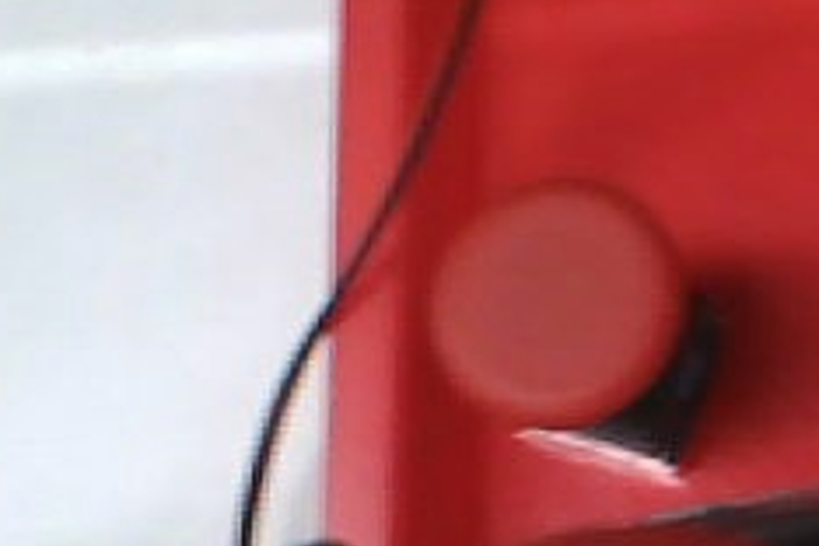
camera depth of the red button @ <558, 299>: 25.7 centimetres
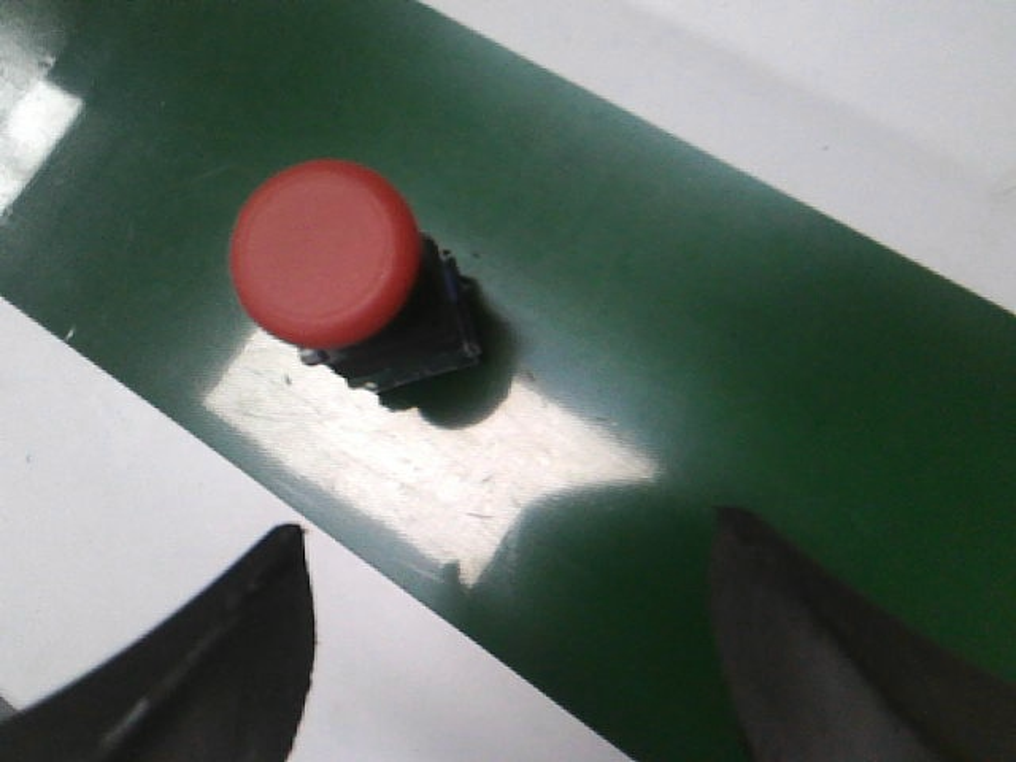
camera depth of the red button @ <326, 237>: 11.2 centimetres
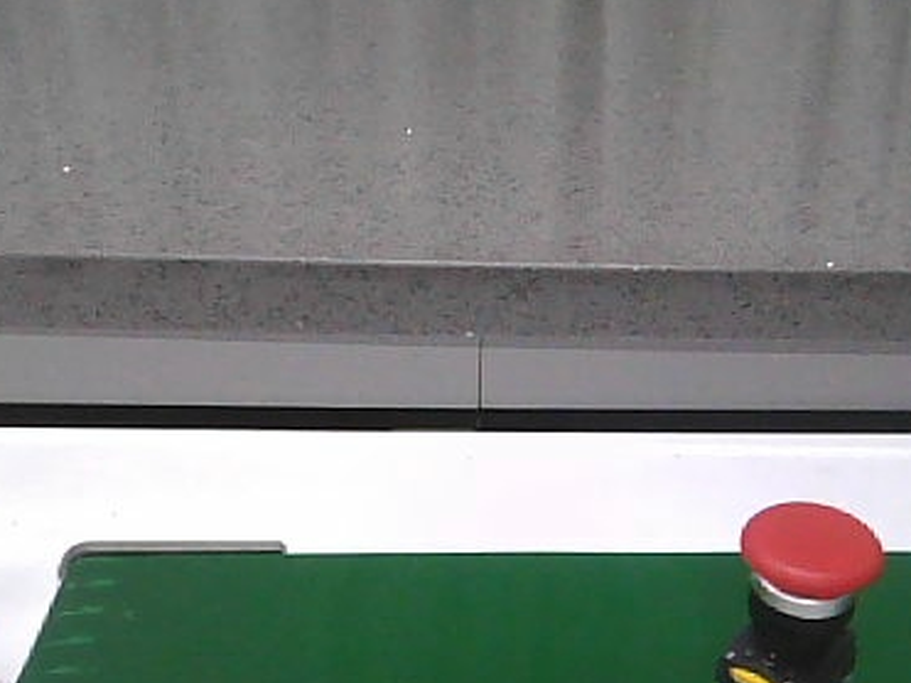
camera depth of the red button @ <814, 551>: 33.1 centimetres
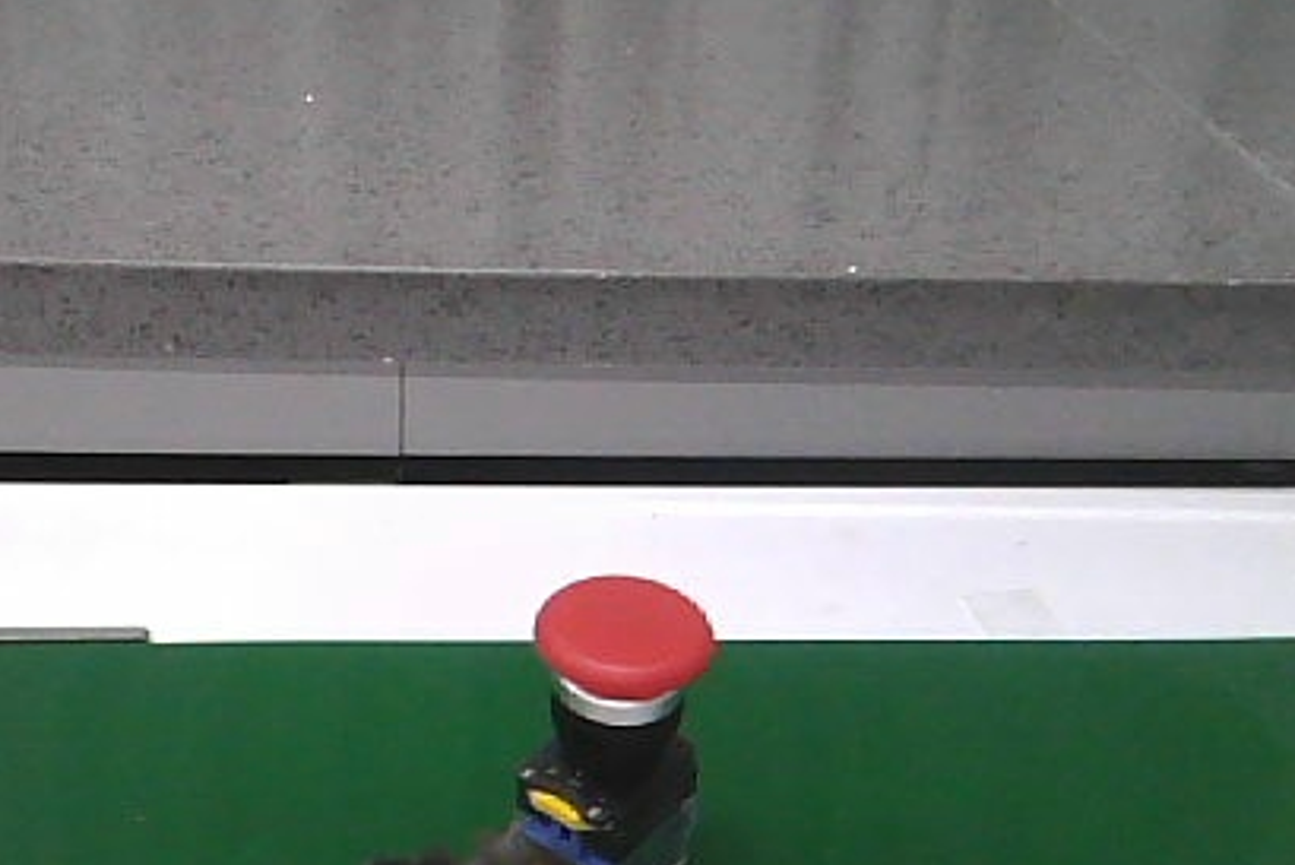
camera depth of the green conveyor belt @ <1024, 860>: 37.9 centimetres
